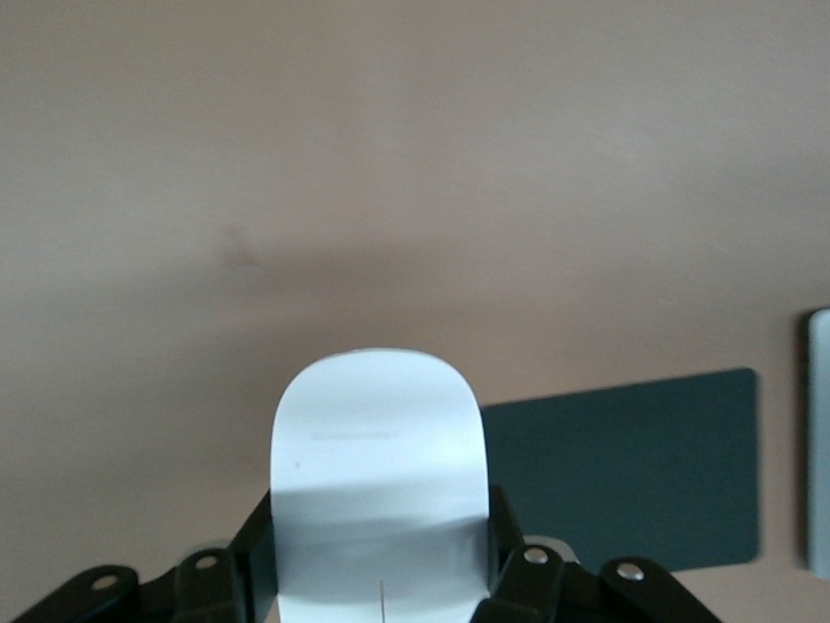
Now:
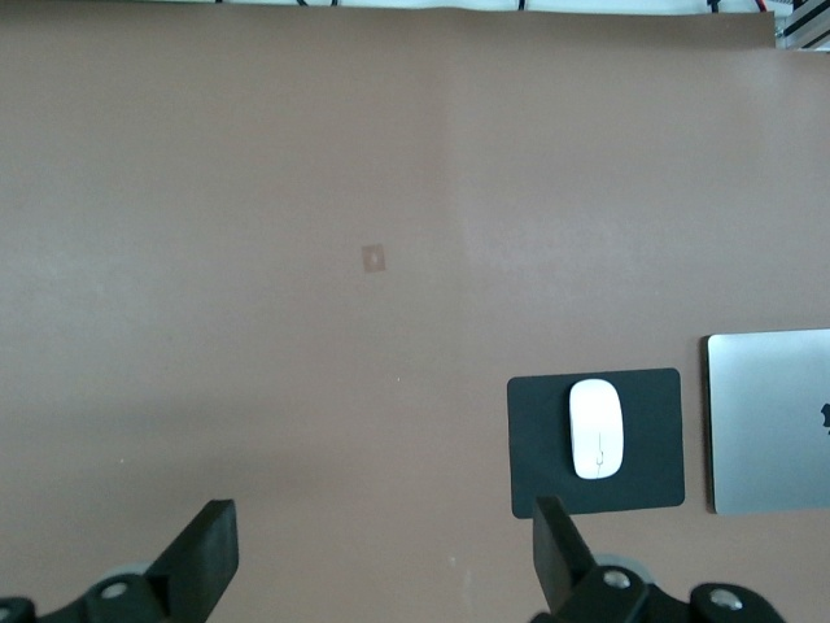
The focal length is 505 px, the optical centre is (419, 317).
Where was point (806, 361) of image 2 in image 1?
out of view
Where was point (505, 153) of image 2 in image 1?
[435, 33]
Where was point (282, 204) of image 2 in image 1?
[81, 184]
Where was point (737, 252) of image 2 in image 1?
out of view
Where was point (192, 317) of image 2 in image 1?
[2, 371]
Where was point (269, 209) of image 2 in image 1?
[63, 196]
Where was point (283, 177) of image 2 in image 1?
[70, 138]
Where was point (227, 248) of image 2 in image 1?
[20, 265]
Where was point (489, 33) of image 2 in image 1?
out of view
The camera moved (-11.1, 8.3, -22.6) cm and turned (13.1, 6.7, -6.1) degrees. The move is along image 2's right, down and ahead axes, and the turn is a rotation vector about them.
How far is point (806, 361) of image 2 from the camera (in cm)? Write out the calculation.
Same point in image 1: out of view, so can't triangulate
Depth ≈ 59.2 cm
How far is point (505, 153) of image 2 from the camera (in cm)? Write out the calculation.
Same point in image 1: (435, 33)
Lens distortion: small
Without the rotation = (435, 33) rotated by (-13.1, -6.7, 6.1) degrees = (399, 170)
Shift in x = 399 − 505 = -106 px
Pixels from centre = 399 − 419 = -20 px
Depth = (focal length × move right − pixels from centre × move ahead) / shift = (505 × (-11.1) − (-20) × (-22.6)) / (-106) = (-5605.5 − 452) / (-106) = -6057.5 / (-106) = 57.1 cm
